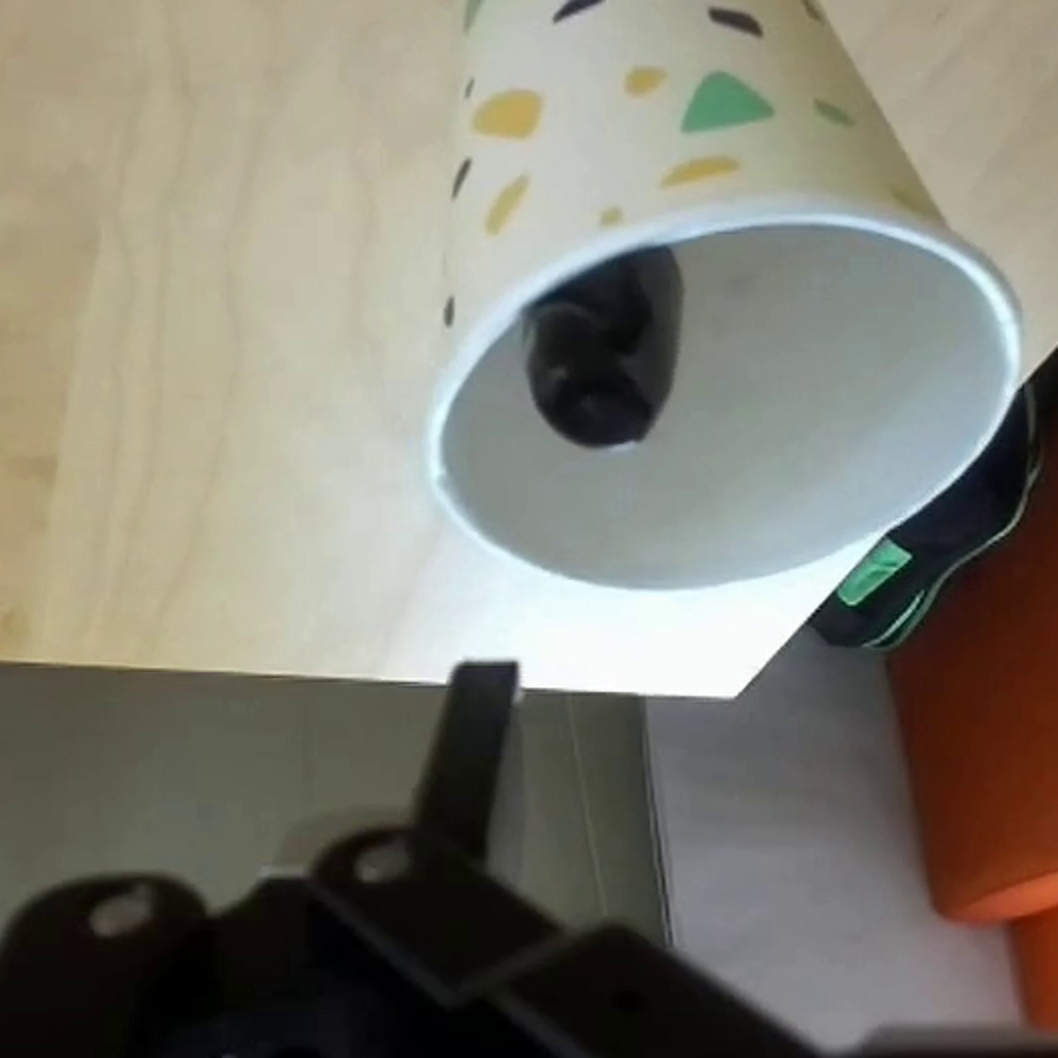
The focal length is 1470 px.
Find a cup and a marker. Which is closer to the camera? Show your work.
Cup: pixel (659, 97), depth ~ 19.5 cm
Marker: pixel (593, 367), depth ~ 17.1 cm
Comparison: 17.1 < 19.5
Closer: marker
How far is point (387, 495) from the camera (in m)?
0.389
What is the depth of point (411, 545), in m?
0.409
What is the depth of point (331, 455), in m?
0.372
